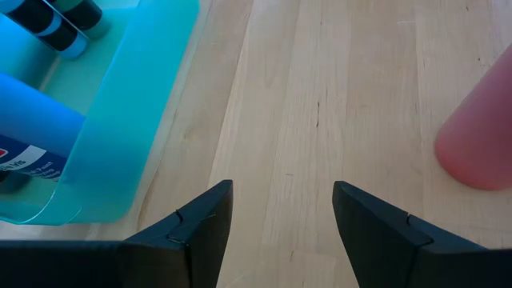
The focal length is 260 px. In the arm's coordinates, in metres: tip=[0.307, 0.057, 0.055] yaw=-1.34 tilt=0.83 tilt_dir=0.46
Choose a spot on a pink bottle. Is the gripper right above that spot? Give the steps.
Pink bottle: at (474, 141)
Where the gripper would land: (299, 218)
Gap right in the image ≈ 0.091 m
Gap up in the image ≈ 0.025 m
Image right, in the arm's axes = (cos(yaw), sin(yaw)) = (cos(-1.34), sin(-1.34)) = (0.229, -0.973)
Image up, in the arm's axes = (-sin(yaw), cos(yaw)) = (0.973, 0.229)
Move = gap right × image right + gap up × image up = 0.091 × (0.229, -0.973) + 0.025 × (0.973, 0.229) = (0.045, -0.083) m
Target = tip + move = (0.307, 0.057) + (0.045, -0.083) = (0.352, -0.026) m
Distance to move = √(0.045² + (-0.083)²) = 0.094 m
Lined up (within 0.02 m)? 0.094 ≥ 0.02, so no
